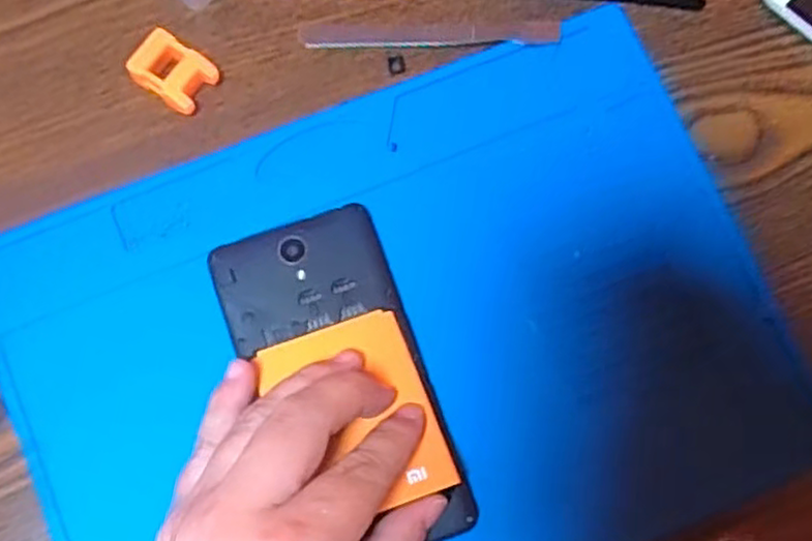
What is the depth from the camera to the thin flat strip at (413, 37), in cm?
34.1
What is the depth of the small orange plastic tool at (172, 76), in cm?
33.3
